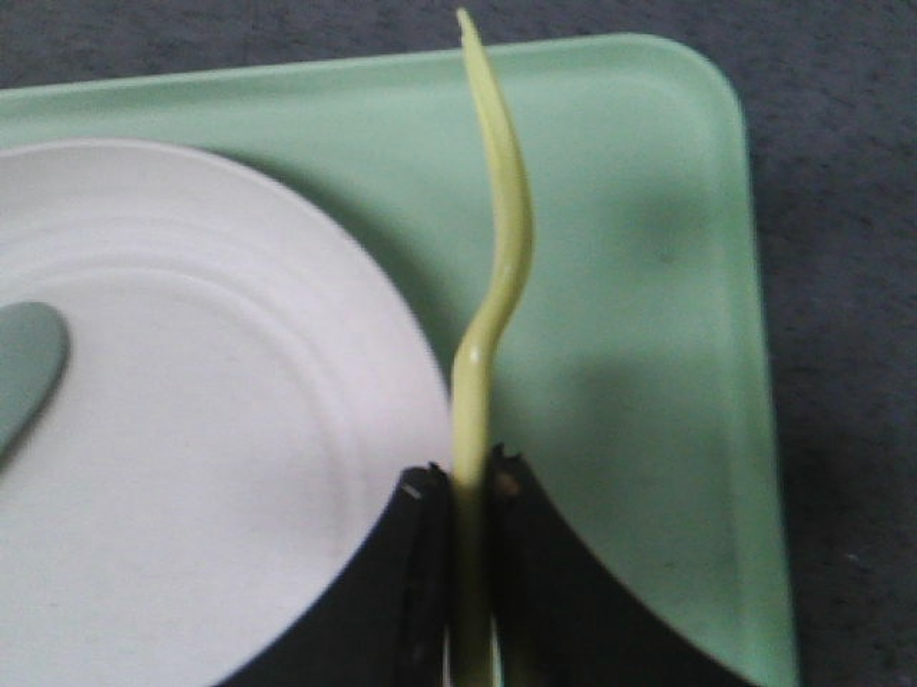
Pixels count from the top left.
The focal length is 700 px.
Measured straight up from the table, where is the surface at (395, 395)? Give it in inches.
0.7

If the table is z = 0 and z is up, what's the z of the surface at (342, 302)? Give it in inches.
0.7

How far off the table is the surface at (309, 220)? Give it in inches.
1.2

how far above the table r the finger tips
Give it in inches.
3.3

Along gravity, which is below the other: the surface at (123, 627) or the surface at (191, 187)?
surface at (123, 627)

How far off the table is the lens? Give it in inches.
8.1

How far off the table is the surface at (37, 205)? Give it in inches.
0.6

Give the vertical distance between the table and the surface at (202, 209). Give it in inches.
0.7

